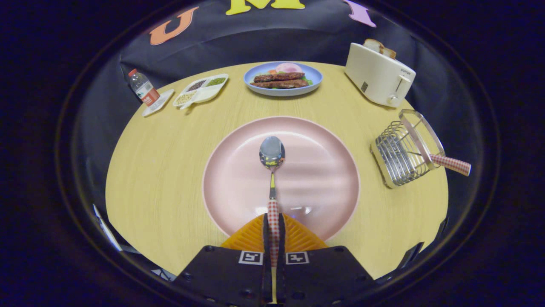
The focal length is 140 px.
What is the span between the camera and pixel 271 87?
0.260 m

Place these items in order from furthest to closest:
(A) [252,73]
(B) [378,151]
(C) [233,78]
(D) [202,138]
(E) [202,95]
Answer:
(C) [233,78]
(A) [252,73]
(E) [202,95]
(D) [202,138]
(B) [378,151]

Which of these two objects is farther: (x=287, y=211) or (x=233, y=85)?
(x=233, y=85)

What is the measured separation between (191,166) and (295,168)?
0.163m

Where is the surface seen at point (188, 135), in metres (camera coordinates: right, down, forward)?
(-0.173, -0.046, 0.227)

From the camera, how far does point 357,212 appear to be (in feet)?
0.470

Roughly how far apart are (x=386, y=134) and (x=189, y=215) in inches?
12.93

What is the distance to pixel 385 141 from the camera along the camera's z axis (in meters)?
0.166

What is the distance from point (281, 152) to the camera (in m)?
0.176

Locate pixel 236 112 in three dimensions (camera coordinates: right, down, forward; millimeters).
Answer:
(-80, -99, 253)

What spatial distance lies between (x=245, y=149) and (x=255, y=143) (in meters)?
0.018

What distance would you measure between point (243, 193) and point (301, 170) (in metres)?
0.082

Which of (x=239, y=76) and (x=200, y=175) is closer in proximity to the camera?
(x=200, y=175)

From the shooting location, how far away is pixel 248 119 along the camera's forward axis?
9.47 inches

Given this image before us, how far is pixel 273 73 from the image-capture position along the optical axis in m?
0.317

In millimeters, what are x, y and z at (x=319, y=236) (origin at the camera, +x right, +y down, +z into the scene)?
(49, 103, 124)

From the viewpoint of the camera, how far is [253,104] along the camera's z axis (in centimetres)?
26.5

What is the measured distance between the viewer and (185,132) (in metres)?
0.233

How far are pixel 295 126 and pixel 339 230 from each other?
0.566 ft

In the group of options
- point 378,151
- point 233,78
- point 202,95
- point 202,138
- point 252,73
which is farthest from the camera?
point 233,78

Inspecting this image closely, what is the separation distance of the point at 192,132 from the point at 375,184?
337 mm

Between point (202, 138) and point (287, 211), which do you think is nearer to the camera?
point (287, 211)

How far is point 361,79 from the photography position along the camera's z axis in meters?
0.251
